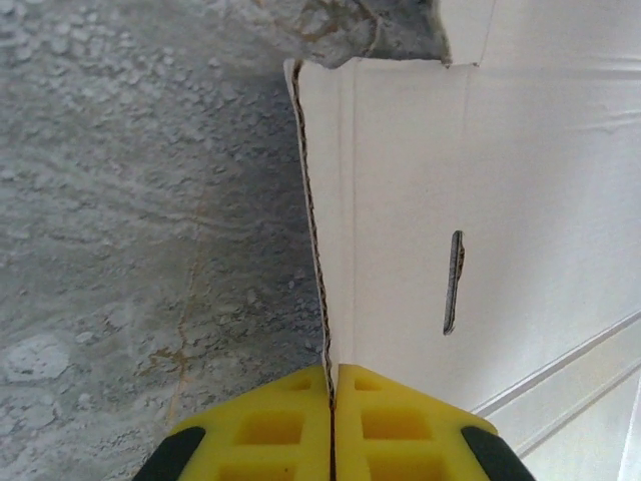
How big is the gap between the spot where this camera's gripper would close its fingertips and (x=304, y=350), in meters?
0.021

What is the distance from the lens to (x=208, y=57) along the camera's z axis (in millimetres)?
77

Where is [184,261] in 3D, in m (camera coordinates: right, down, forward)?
(-0.031, 0.004, 0.087)

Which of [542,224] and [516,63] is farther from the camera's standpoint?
[542,224]

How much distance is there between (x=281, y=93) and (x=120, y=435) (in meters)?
0.087

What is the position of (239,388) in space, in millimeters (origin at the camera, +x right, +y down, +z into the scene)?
(-23, 39, 104)

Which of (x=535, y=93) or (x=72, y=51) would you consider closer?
(x=72, y=51)

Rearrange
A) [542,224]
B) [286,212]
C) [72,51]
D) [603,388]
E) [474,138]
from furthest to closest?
[603,388]
[542,224]
[474,138]
[286,212]
[72,51]

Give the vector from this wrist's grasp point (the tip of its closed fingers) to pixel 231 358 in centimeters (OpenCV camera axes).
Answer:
(-2.5, -0.5, 0.7)

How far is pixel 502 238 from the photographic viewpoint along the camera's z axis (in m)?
0.146

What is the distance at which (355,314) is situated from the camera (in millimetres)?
117

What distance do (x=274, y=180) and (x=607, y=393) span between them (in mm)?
278

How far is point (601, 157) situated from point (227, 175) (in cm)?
16.4

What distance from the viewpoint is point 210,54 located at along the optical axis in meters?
0.077

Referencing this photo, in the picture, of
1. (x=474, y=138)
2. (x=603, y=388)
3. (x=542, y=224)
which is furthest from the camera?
(x=603, y=388)

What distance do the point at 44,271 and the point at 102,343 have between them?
19 mm

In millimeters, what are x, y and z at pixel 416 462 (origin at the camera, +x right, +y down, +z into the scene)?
(13, 33, 57)

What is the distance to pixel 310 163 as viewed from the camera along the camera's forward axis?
0.096m

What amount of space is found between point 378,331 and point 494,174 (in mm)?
66

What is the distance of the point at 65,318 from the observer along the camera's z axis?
0.077 metres

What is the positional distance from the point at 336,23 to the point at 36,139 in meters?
0.065

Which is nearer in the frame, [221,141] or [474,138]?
[221,141]

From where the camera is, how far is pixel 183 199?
8.3cm

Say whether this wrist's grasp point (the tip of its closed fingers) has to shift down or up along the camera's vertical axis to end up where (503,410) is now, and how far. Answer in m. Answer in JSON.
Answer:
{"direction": "down", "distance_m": 0.045}

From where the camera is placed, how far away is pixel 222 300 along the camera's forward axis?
94 mm

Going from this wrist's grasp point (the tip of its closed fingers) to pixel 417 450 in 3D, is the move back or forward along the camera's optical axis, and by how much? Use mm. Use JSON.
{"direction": "back", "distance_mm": 36}

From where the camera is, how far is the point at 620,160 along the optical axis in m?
0.178
